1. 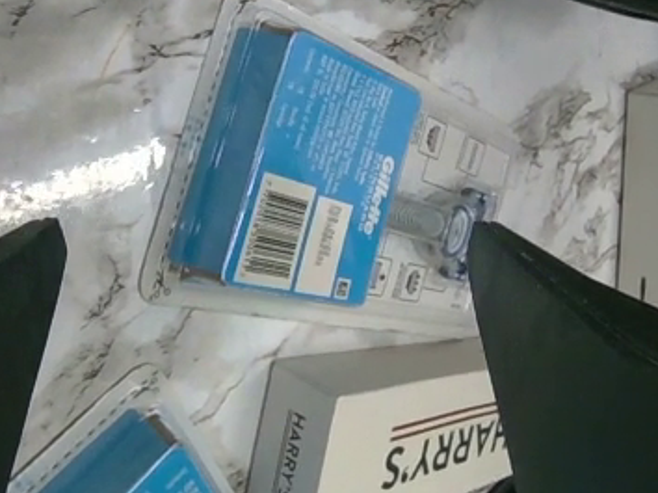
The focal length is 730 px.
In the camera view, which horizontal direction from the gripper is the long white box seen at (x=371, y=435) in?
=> right
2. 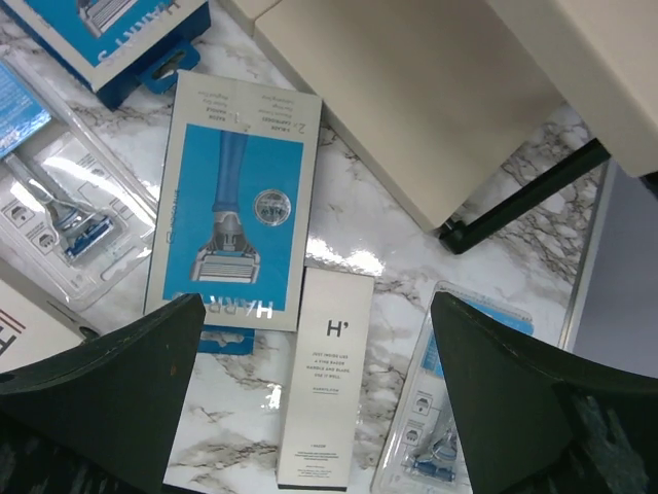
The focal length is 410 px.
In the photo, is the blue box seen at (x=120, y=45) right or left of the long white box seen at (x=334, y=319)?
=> left
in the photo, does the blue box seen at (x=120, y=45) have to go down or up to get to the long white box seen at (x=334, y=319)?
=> down
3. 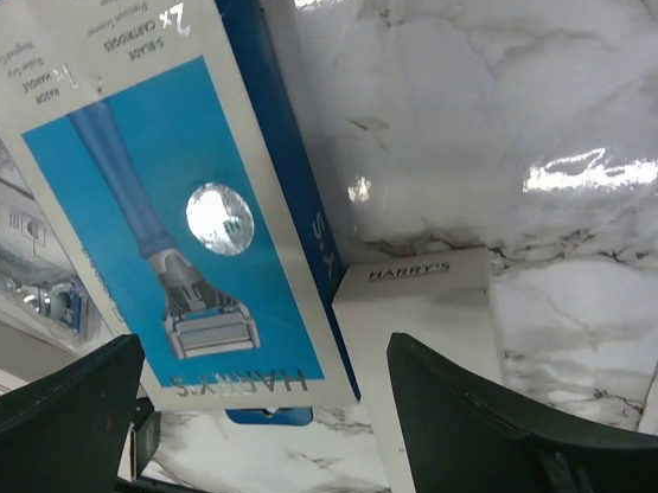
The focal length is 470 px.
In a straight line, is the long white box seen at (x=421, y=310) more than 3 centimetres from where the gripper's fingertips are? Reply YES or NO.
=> YES
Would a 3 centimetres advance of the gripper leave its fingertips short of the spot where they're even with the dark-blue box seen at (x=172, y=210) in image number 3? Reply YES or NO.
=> YES
